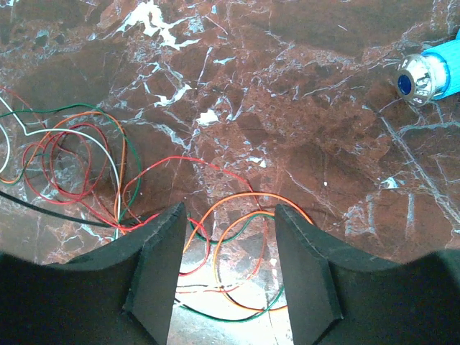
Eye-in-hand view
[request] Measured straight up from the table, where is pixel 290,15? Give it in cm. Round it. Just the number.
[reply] 0
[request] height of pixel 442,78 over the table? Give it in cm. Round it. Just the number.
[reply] 3
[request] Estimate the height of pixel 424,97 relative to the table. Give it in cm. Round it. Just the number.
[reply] 3
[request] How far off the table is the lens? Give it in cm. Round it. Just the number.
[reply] 26
